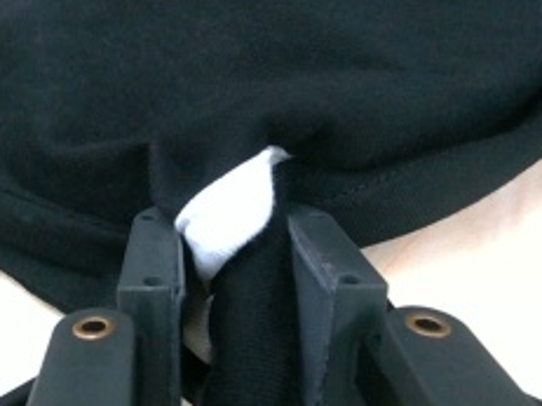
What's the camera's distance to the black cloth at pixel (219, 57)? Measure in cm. 16.0 cm
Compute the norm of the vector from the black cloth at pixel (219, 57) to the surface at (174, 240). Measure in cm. 8.5 cm
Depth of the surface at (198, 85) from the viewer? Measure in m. 0.149 m
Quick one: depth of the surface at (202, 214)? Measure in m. 0.103 m
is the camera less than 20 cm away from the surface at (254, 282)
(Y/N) Y
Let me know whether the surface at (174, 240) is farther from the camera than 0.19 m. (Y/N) N
